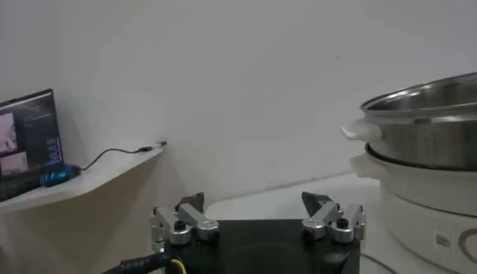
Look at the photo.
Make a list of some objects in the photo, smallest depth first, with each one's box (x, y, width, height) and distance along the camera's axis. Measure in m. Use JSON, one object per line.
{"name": "white electric steamer pot", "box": [341, 73, 136, 201], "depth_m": 0.292}
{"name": "black laptop", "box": [0, 89, 64, 112], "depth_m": 0.751}

